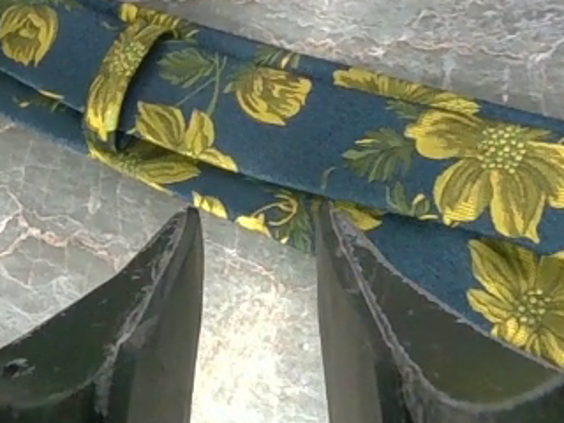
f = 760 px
Measure how far the point at (397,362) and the point at (342,83) are from each other. Answer in mm. 156
the camera and the point at (397,362) more than 37 millimeters apart? yes
Along the viewing direction, how far away is the point at (342,83)? Answer in mm. 226
Find the distance between the point at (62,242) and the point at (101,89). Answer in mm. 61
